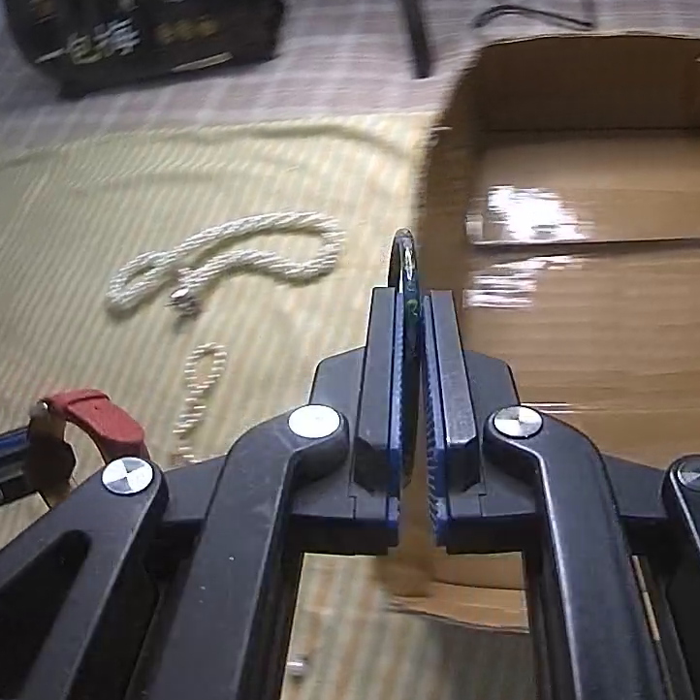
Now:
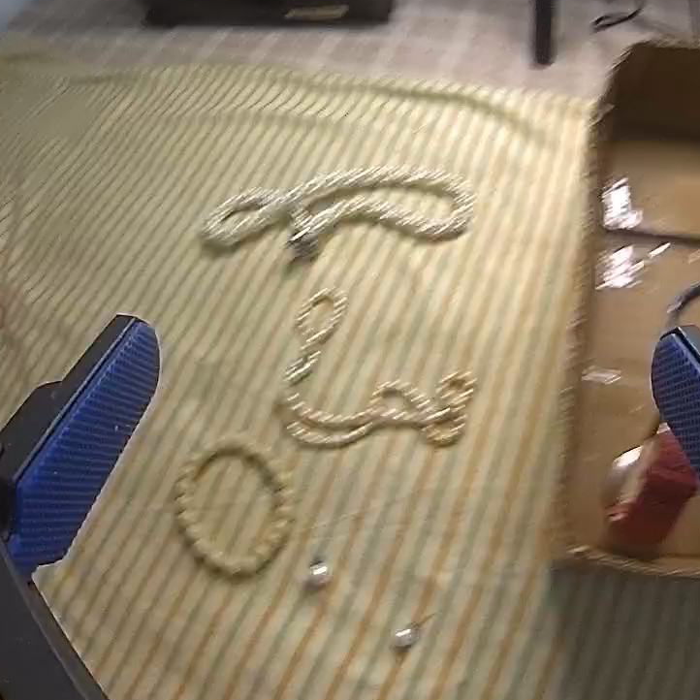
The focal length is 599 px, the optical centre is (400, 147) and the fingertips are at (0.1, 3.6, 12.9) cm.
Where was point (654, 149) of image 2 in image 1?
[532, 151]
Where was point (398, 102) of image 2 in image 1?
[275, 143]
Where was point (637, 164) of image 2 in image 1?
[512, 171]
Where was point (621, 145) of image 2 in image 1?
[492, 154]
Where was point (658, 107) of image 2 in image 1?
[528, 105]
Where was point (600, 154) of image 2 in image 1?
[447, 175]
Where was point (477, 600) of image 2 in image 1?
[359, 634]
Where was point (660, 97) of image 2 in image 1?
[527, 95]
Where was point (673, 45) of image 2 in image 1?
[535, 36]
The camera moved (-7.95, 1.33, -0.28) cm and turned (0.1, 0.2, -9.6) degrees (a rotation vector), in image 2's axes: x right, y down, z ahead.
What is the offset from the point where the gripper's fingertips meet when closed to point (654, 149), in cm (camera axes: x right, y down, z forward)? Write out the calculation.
In image 1: (532, 151)
Lens distortion: too large to triangulate
Depth ~ 32.7 cm
Right of the camera ~ 14.9 cm
Down from the camera ~ 0.1 cm
From the fingertips = (right, down, depth) - fingertips = (14.9, 0.1, 32.7) - (0.1, 3.6, 12.9) = (14.8, -3.5, 19.8) cm
Between the fingers? no
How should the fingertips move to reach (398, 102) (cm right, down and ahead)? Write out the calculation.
In image 1: (275, 143)
Lens distortion: small
Without the rotation = (275, 143) rotated by (-0.1, -0.2, 9.6) degrees = (275, 123)
Disparity in x = 275 - 398 = -123 px
Pixels from centre = 275 - 400 = -125 px
Depth = (focal length * move right - pixels from centre * move ahead) / disparity = (599 * (-7.95) - (-125) * (-0.28)) / (-123) = (-4762.05 - 35) / (-123) = -4797.05 / (-123) = 39.0 cm
Right of the camera = (x - centre x) * depth / focal length = (398 - 400) * 39.0 / 599 = -0.1 cm
Down from the camera = (y - centre y) * depth / focal length = (102 - 147) * 39.0 / 599 = -2.9 cm
From the fingertips = (right, down, depth) - fingertips = (-0.1, -2.9, 39.0) - (0.1, 3.6, 12.9) = (-0.2, -6.5, 26.1) cm
Between the fingers? no
